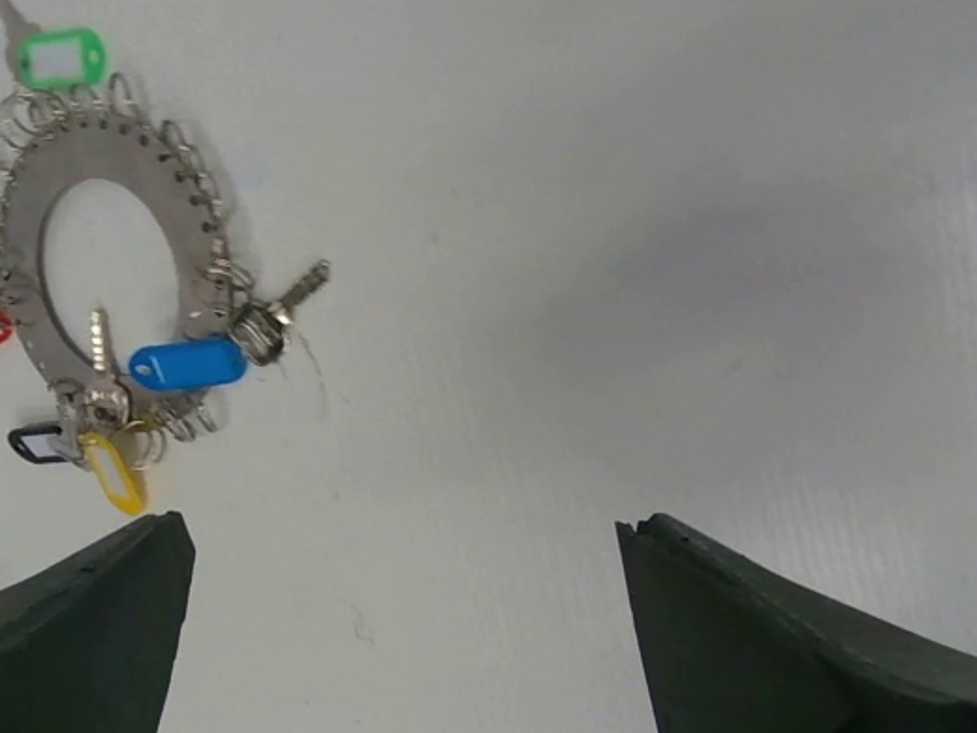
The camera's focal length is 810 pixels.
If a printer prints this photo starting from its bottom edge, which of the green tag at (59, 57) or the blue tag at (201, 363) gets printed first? The blue tag
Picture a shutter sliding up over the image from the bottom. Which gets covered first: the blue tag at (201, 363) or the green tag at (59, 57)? The blue tag
